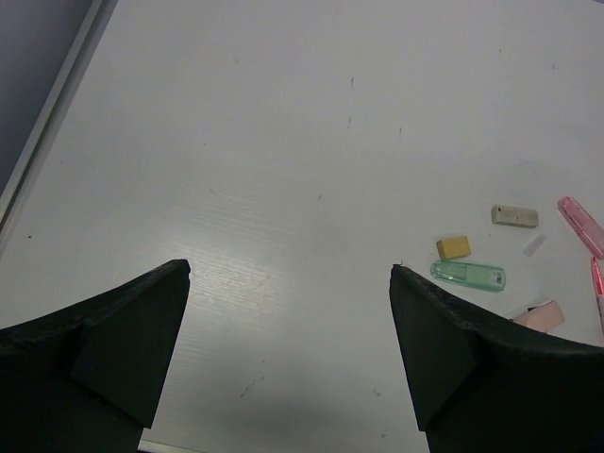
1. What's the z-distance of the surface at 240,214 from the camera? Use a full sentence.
The camera sees the surface at 240,214 at a depth of 40cm.
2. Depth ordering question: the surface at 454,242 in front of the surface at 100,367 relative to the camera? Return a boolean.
false
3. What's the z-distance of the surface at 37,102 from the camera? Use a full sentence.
The surface at 37,102 has a depth from the camera of 43cm.
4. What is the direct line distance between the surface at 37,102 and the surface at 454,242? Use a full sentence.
The surface at 37,102 and the surface at 454,242 are 50cm apart.
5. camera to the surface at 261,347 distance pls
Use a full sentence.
The range from the camera to the surface at 261,347 is 37cm.
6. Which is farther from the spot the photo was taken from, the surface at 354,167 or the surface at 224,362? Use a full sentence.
In this photo, of the surface at 354,167 and the surface at 224,362, the more distant one is the surface at 354,167.
